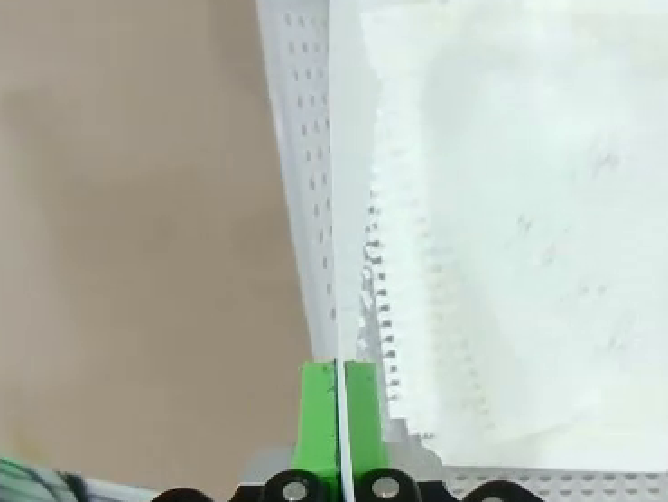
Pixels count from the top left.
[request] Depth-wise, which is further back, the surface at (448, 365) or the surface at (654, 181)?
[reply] the surface at (448, 365)
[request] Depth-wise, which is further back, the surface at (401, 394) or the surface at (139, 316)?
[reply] the surface at (139, 316)
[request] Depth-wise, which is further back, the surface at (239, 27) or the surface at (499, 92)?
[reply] the surface at (239, 27)
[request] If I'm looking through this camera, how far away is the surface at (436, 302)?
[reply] 32.8 centimetres
